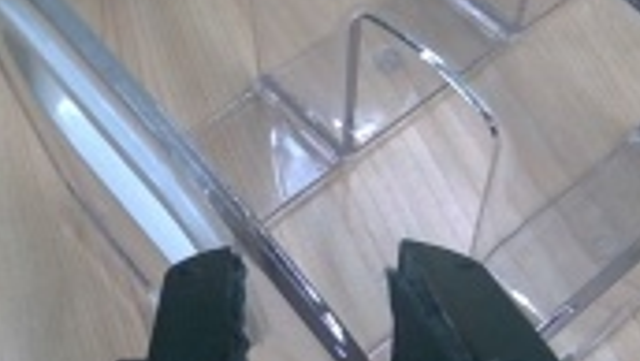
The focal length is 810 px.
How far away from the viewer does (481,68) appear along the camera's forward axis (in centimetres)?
29.7

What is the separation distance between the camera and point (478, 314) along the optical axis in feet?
0.29

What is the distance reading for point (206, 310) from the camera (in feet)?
0.29

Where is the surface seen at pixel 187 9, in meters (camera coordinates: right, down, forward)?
(-0.052, -0.066, 0.319)

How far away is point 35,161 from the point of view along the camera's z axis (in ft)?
0.93

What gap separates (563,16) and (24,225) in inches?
8.10

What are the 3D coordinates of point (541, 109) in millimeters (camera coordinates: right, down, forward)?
(74, -23, 286)

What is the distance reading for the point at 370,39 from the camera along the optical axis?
12.07 inches

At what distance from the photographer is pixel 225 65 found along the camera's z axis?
303 mm

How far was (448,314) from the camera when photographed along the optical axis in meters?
0.09

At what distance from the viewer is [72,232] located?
10.51 inches

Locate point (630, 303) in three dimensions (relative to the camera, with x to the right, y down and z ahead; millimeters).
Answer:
(91, 37, 245)

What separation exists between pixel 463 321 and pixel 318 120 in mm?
205

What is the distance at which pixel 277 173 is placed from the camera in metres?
0.28

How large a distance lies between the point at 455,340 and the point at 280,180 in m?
0.19

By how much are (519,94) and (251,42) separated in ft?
0.32
